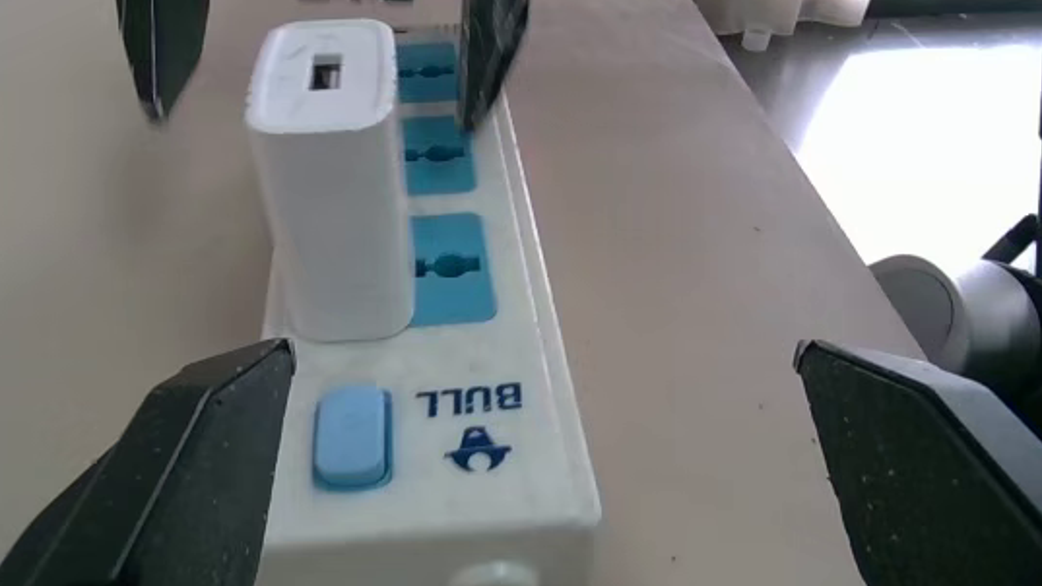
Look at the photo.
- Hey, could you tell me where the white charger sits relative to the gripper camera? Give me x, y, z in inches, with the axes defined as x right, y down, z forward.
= [-0.9, -0.9, 4.7]
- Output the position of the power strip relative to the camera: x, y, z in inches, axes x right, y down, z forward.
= [-0.3, 0.8, 5.2]
